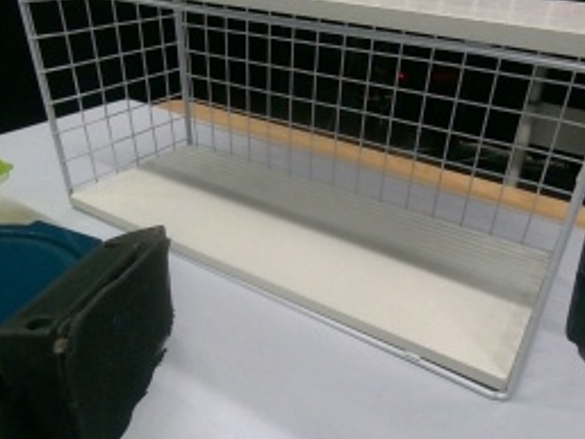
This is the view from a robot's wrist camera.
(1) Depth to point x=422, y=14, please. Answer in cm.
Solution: 21.7 centimetres
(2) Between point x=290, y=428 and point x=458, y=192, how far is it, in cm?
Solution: 32.6 centimetres
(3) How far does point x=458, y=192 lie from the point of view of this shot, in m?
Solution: 0.500 metres
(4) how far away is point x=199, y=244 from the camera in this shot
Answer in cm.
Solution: 39.0 centimetres
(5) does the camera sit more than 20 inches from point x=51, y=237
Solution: no
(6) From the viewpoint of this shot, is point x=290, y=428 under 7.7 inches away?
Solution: no
